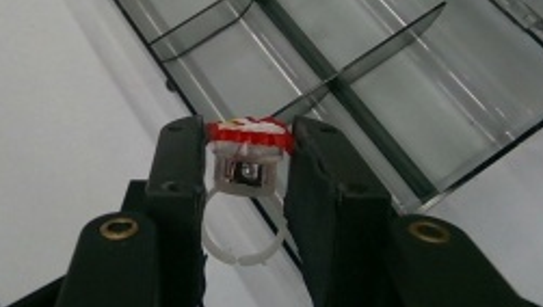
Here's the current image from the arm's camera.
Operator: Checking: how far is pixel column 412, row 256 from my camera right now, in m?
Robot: approximately 0.07 metres
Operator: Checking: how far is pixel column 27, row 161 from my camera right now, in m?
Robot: approximately 0.21 metres
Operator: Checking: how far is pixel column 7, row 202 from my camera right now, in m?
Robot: approximately 0.20 metres
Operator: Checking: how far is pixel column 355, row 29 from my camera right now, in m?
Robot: approximately 0.23 metres
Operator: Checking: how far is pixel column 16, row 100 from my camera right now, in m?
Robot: approximately 0.22 metres
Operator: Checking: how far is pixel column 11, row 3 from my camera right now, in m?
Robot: approximately 0.23 metres
